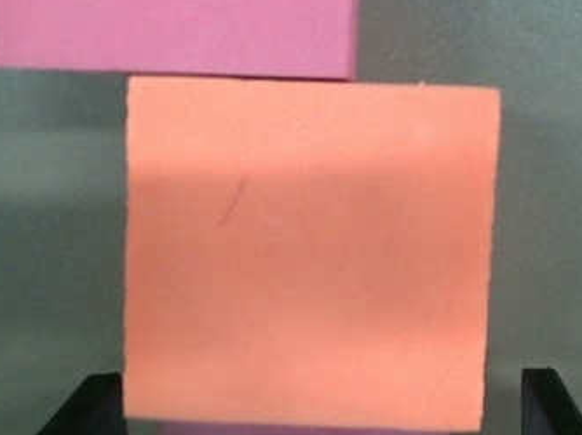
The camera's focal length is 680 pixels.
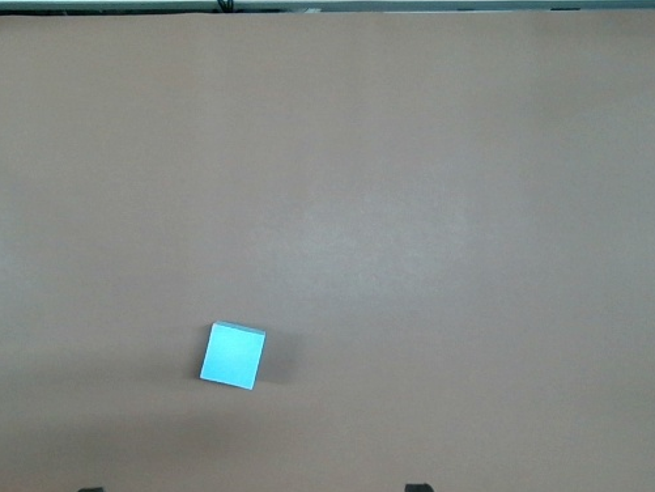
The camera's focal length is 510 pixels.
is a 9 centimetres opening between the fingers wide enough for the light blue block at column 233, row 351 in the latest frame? yes
